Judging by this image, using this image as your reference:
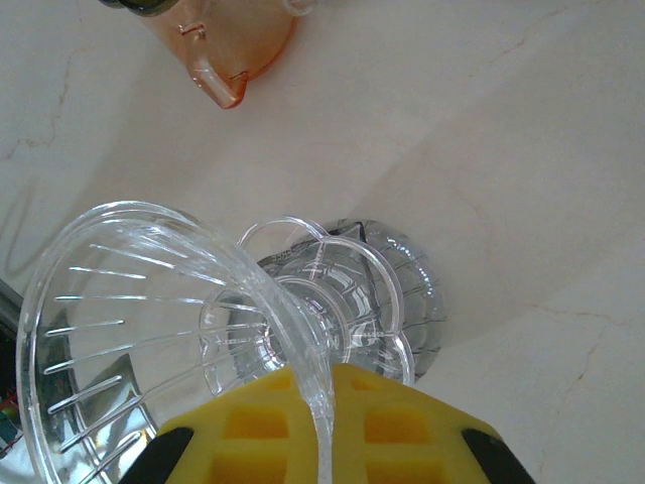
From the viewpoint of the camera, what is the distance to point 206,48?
0.228 metres

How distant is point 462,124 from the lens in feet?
0.773

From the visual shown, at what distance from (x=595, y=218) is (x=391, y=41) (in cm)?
15.9

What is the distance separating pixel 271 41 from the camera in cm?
26.1

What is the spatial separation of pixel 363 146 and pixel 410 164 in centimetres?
3.4

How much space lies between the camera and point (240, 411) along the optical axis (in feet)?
0.229

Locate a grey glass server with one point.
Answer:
(408,291)

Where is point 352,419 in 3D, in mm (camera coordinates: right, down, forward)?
(5, 30, 66)

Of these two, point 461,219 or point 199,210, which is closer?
point 461,219

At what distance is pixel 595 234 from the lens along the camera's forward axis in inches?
8.29

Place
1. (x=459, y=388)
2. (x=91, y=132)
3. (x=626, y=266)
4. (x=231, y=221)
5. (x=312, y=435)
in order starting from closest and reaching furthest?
(x=312, y=435) → (x=626, y=266) → (x=459, y=388) → (x=231, y=221) → (x=91, y=132)

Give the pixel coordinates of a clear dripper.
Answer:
[151,313]

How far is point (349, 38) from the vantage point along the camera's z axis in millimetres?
261

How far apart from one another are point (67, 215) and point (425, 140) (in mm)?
325

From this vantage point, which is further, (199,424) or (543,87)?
(543,87)

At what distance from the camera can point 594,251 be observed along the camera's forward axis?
211mm

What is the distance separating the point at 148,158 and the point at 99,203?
6.7 cm

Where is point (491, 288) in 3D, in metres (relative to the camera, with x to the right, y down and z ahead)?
(0.100, 0.027, 0.230)

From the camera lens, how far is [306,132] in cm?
27.3
